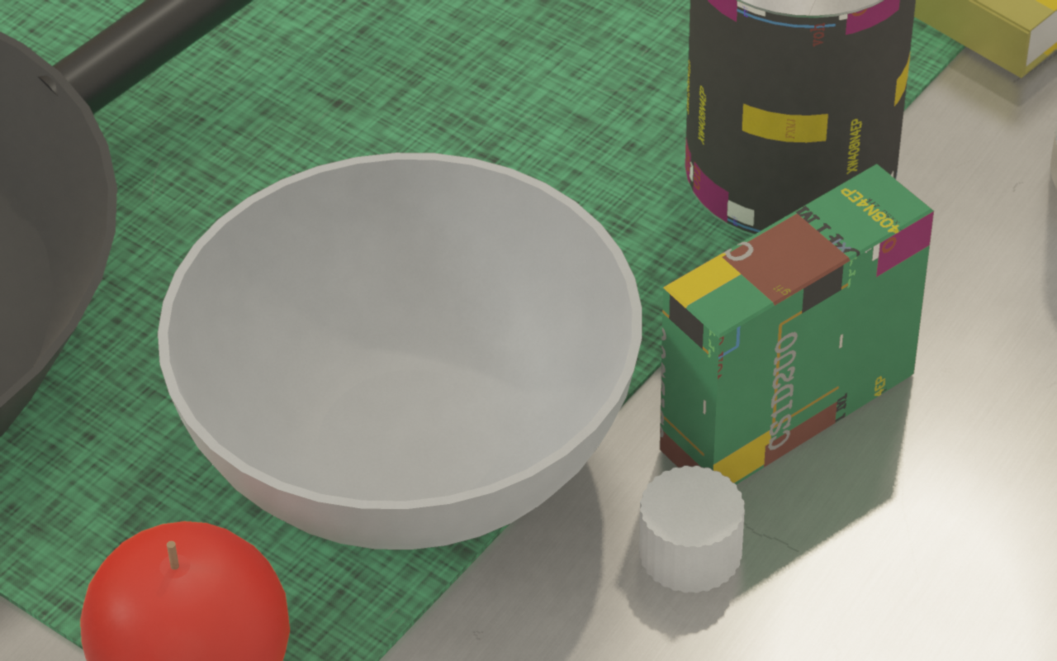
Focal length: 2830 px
Operator: Judge whether the bowl at (401,347) lies more than 50 cm away from the camera.
Robot: Yes.
Operator: Find the real distance, not the image one, between the cap at (691,529) and the box at (793,327). I need it in cm.
Robot: ~6.9 cm.
Operator: Where along the depth axis is the cap at (691,529), counting from the camera? I need it in cm.
Robot: ~86.2 cm.
Operator: Depth estimate for the surface at (438,102), please. I need it in cm.
Robot: ~102.3 cm.
Operator: Depth estimate for the surface at (1040,176), please. I need it in cm.
Robot: ~99.5 cm.
Operator: distance from camera to the box at (793,327)? I need it in cm.
Robot: ~86.5 cm.
